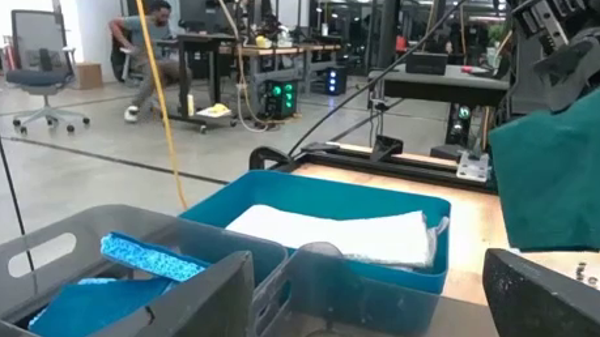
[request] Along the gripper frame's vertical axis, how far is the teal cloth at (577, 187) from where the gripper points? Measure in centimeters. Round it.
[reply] 5 down
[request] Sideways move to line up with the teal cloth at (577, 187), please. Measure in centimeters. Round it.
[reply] 18 right
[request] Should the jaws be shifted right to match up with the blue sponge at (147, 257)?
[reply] No
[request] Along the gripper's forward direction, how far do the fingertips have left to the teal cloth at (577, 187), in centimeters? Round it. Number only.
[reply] 21
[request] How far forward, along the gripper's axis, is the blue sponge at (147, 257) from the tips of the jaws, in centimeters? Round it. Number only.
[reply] 16
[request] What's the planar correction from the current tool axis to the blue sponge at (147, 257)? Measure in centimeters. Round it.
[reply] 13 left; 9 down
